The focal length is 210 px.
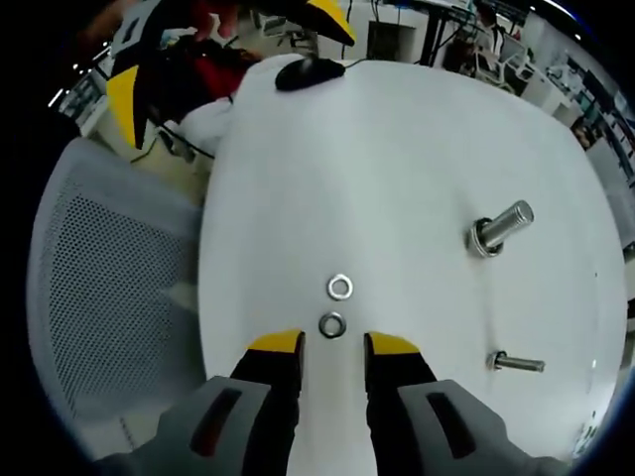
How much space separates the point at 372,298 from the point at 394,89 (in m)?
0.285

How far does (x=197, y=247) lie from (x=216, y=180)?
0.229 ft

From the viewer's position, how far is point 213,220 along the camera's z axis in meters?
0.173

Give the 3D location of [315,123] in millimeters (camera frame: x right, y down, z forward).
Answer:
(-11, -133, 208)

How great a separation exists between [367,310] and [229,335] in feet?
0.347

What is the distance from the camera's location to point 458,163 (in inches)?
7.23

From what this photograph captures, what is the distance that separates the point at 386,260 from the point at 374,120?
162 mm

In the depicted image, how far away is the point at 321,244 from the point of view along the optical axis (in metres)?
0.160

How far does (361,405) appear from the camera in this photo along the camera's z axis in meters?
0.117

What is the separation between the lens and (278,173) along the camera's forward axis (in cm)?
18.5

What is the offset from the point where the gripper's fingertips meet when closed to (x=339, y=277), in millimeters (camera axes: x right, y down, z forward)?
(6, -37, 25)

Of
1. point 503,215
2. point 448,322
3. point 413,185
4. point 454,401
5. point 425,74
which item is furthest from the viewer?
point 425,74

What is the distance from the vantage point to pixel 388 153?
0.618 ft

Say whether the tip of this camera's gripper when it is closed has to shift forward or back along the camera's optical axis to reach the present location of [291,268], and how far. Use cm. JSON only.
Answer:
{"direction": "forward", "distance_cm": 2.9}

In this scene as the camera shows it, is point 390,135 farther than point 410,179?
Yes

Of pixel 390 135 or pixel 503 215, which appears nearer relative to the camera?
pixel 503 215

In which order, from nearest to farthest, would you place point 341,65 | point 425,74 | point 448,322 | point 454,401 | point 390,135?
point 454,401
point 448,322
point 390,135
point 341,65
point 425,74

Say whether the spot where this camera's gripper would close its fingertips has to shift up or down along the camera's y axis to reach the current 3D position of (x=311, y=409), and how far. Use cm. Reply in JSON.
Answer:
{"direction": "down", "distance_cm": 5.9}

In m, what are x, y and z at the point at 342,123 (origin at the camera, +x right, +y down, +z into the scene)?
(0.019, -0.132, 0.206)

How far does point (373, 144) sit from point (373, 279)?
134mm

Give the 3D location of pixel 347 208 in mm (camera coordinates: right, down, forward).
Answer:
(18, -27, 169)

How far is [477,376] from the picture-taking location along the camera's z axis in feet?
0.371

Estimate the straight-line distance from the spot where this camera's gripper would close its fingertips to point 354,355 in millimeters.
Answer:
24

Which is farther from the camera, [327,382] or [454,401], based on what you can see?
[327,382]

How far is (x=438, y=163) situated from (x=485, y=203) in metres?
0.065

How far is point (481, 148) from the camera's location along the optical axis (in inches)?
7.61

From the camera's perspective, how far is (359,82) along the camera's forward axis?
241 mm
